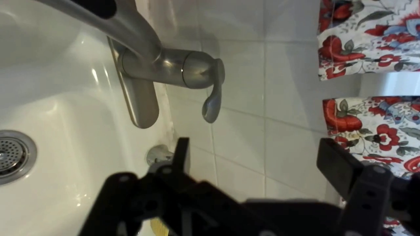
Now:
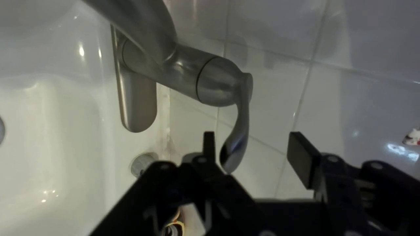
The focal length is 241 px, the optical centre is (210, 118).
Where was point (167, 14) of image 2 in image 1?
[149, 27]
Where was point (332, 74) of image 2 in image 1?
[280, 47]
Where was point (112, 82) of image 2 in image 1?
[118, 90]
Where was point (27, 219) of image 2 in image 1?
[67, 223]
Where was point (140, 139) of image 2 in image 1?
[149, 133]
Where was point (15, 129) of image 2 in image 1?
[45, 147]
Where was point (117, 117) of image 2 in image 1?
[127, 119]
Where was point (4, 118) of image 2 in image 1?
[34, 139]
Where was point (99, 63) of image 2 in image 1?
[106, 77]
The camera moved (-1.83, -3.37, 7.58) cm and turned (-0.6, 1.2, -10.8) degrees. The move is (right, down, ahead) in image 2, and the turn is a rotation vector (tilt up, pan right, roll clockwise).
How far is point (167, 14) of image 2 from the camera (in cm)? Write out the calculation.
Same point in image 1: (149, 27)
Lens distortion: small
With the camera's turn undone = (149, 27) rotated by (0.6, -1.2, 10.8) degrees = (162, 13)
Parallax in x = 162 - 167 = -5 px, too small to triangulate
Depth by eye ≈ 16.4 cm
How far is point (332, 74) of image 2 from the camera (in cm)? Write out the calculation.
Same point in image 1: (280, 47)
Lens distortion: small
With the camera's turn undone = (280, 47) rotated by (0.6, -1.2, 10.8) degrees = (287, 59)
Parallax in x = 287 - 332 = -45 px
Pixels from centre = 287 - 210 = 77 px
Depth = (focal length * move right - pixels from centre * move ahead) / parallax = (241 * (-1.83) - 77 * 7.58) / (-45) = (-441.03 - 583.66) / (-45) = -1024.69 / (-45) = 22.8 cm
